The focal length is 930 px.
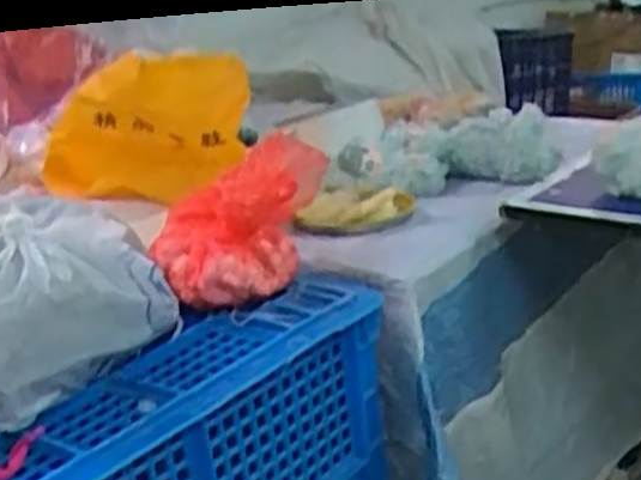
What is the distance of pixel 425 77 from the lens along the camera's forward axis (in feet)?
4.651

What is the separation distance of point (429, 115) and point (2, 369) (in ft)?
2.072

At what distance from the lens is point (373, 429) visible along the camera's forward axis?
846mm

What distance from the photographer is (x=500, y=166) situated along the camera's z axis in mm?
1042

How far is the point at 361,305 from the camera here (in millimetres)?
796

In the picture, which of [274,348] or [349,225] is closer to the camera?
[274,348]

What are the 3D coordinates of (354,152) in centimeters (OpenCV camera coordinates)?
(3.6, -9.5, 100.4)

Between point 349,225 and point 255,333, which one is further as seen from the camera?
point 349,225

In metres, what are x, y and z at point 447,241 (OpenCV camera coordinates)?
(0.125, 0.001, 0.905)

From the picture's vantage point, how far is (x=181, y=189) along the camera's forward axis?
90.6cm

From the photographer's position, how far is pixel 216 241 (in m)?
0.764

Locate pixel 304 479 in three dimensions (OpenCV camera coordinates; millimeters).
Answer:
(-13, 199, 768)

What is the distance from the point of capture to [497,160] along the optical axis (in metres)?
1.036

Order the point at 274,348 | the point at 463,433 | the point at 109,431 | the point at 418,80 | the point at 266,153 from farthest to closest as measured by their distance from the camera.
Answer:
the point at 418,80
the point at 463,433
the point at 266,153
the point at 274,348
the point at 109,431

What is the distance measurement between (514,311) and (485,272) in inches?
3.91

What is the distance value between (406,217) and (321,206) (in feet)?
0.291

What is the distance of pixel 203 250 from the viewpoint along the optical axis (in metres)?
0.761

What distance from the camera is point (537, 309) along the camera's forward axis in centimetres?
113.4

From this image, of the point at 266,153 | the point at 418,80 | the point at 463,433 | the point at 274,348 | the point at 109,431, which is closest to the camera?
the point at 109,431

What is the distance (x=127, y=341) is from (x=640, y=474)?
1.017 m

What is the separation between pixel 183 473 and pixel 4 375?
0.463 ft

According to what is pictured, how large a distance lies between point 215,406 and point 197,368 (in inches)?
2.54

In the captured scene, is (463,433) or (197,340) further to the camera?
(463,433)
